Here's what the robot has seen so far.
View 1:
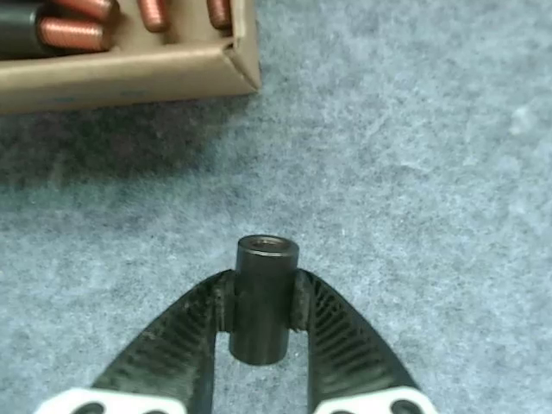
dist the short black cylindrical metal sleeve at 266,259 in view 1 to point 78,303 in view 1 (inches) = 4.0
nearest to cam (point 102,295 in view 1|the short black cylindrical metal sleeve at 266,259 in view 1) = short black cylindrical metal sleeve at 266,259 in view 1
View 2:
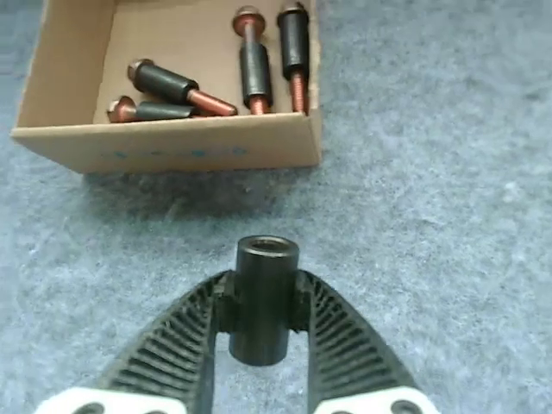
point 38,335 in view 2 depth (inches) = 8.6
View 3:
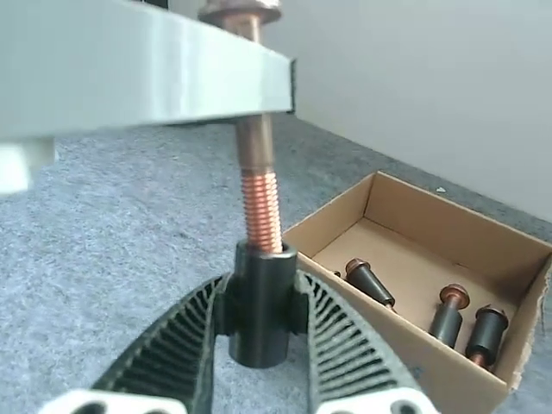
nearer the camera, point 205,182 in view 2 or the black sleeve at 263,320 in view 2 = black sleeve at 263,320 in view 2
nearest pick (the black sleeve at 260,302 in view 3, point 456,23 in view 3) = black sleeve at 260,302 in view 3
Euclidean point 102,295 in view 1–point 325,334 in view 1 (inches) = 4.3
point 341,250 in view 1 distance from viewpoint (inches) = 5.9
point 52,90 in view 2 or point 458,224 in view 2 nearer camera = point 458,224 in view 2
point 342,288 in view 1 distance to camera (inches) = 6.0
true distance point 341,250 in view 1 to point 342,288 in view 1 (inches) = 0.6
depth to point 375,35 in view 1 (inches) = 5.5
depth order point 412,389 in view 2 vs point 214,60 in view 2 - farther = point 214,60 in view 2
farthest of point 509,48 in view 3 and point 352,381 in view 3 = point 509,48 in view 3
